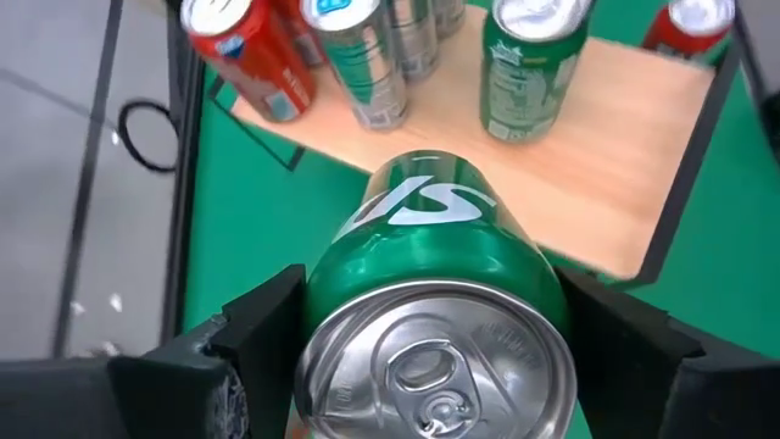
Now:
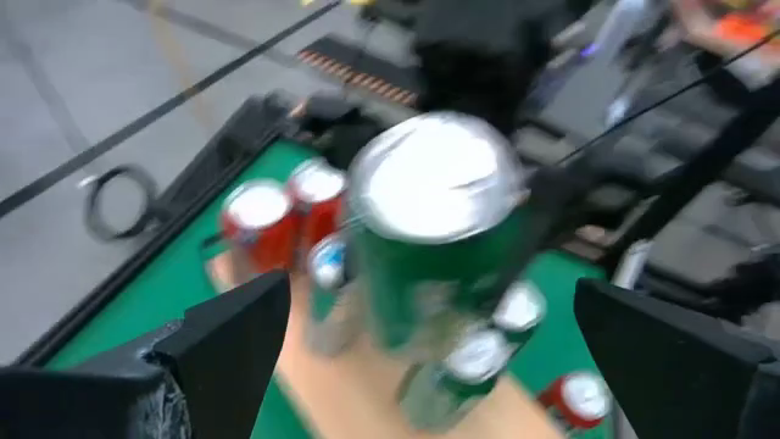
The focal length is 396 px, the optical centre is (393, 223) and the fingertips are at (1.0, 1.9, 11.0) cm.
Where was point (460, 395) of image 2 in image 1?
[547, 71]
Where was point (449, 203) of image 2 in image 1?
out of view
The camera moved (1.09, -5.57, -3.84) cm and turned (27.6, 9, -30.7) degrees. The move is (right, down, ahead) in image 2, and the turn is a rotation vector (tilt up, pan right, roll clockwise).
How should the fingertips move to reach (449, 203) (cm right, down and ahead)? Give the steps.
In image 1: out of view, so can't triangulate
Depth by eye ≈ 13.0 cm
Right of the camera = (x − centre x) × depth / focal length = (449 − 393) × 13.0 / 396 = 1.8 cm
Down from the camera = (y − centre y) × depth / focal length = (203 − 223) × 13.0 / 396 = -0.7 cm
From the fingertips = (right, down, depth) − fingertips = (1.8, -0.7, 13.0) − (1.0, 1.9, 11.0) = (0.8, -2.6, 2.0) cm
Between the fingers? no
